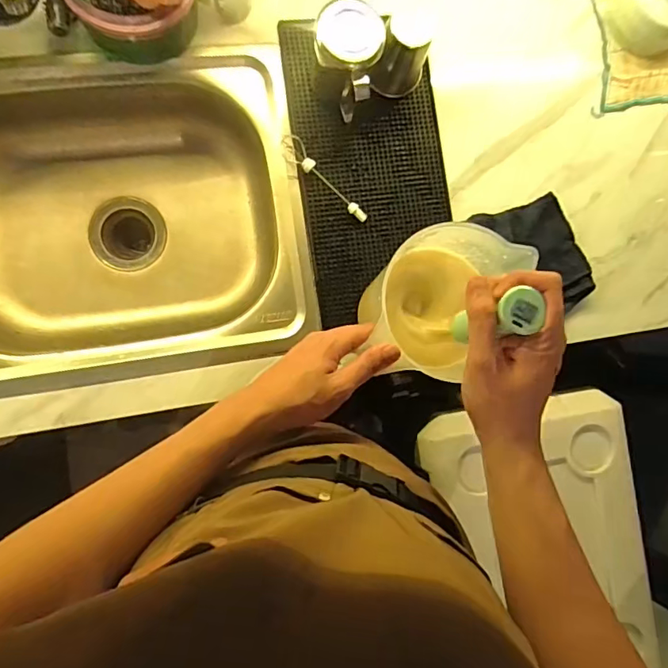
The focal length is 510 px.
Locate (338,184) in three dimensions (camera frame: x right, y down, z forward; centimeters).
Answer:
(0.6, -19.8, 66.9)

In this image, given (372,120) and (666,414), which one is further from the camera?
(666,414)

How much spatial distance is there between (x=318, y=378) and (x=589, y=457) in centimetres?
51.1

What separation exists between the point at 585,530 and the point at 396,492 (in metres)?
0.500

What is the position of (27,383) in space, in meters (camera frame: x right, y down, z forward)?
(-0.371, 0.059, 0.613)

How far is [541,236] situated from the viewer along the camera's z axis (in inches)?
27.01

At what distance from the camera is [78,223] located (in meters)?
0.729

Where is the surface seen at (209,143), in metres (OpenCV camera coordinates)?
(-0.181, -0.277, 0.734)

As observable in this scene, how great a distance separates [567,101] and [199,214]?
55.1 centimetres

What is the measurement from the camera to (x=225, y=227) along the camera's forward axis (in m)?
0.766

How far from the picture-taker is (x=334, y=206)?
0.661m

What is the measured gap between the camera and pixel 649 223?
73.2 centimetres

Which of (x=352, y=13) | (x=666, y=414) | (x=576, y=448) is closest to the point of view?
(x=352, y=13)

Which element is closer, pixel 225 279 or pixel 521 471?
pixel 521 471

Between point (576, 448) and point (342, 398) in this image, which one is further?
point (576, 448)

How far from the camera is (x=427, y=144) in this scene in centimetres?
68.4

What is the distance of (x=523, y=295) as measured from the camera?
0.373 metres

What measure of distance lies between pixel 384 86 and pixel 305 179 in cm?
15.9

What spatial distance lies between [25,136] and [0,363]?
316mm

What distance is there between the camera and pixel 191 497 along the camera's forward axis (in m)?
0.388

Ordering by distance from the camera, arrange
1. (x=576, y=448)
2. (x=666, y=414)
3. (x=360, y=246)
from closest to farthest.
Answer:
(x=360, y=246)
(x=576, y=448)
(x=666, y=414)

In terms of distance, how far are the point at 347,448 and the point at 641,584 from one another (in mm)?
602

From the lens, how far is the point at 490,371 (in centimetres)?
37.8
